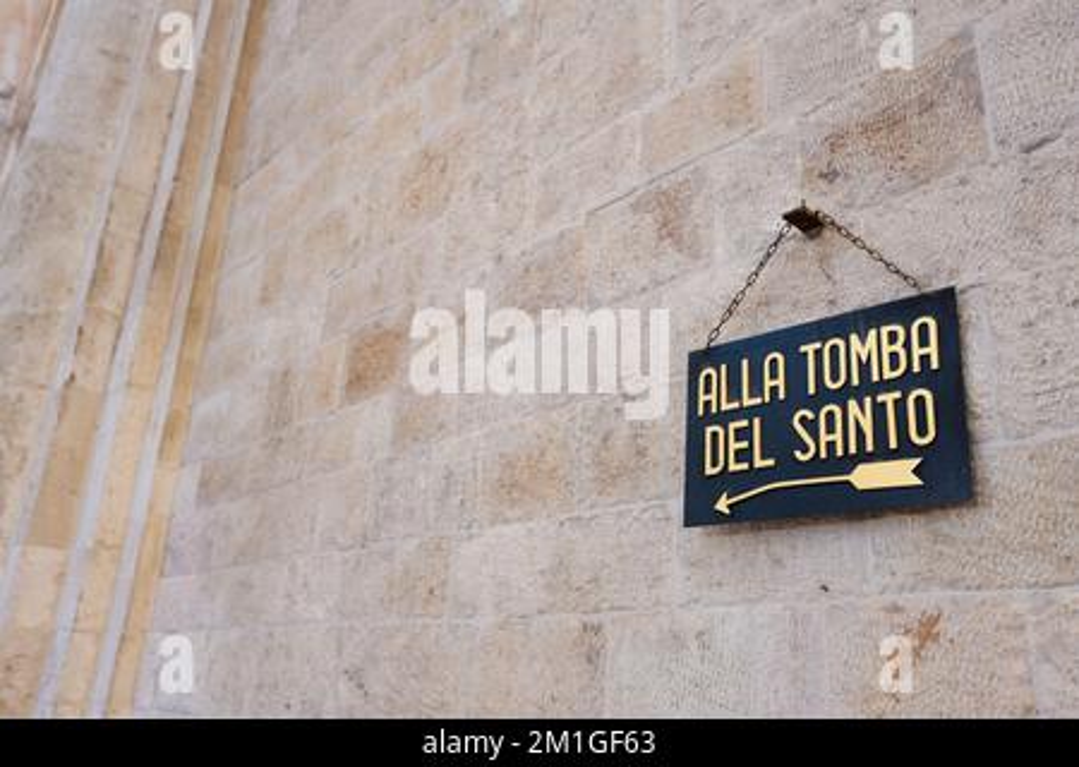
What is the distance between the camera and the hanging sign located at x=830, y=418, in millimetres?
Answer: 1921 mm
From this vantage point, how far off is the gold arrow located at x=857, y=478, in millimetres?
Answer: 1864 mm
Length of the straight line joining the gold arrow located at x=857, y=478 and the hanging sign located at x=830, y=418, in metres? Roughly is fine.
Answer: 0.11 m
